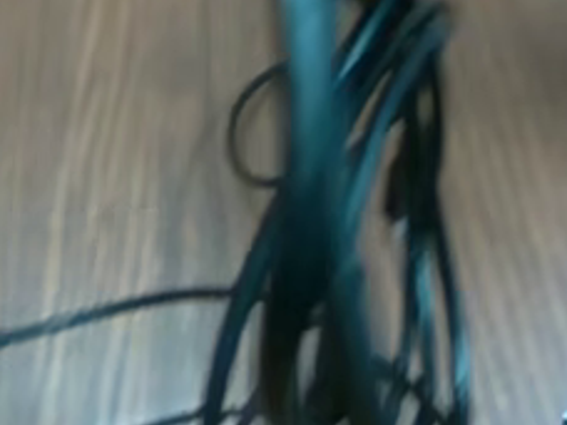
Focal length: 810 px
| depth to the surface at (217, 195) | 16.1 in |
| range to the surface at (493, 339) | 15.1 in |
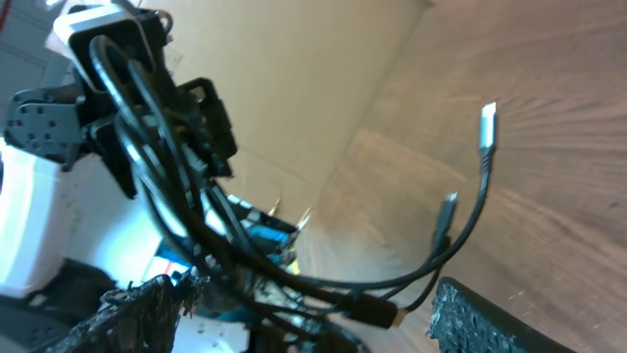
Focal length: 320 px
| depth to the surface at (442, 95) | 23.8 in |
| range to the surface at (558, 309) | 10.8 in |
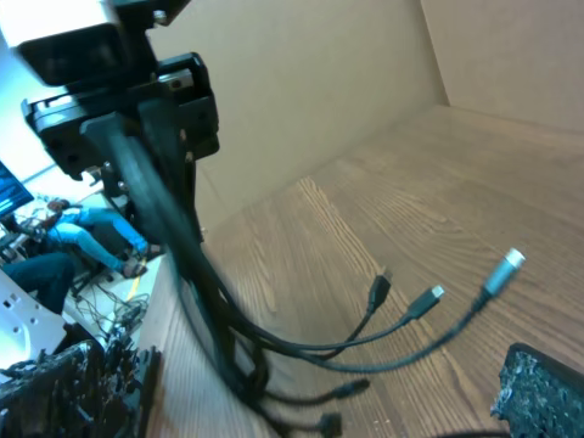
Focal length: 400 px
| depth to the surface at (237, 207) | 39.5 in |
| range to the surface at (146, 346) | 26.9 in |
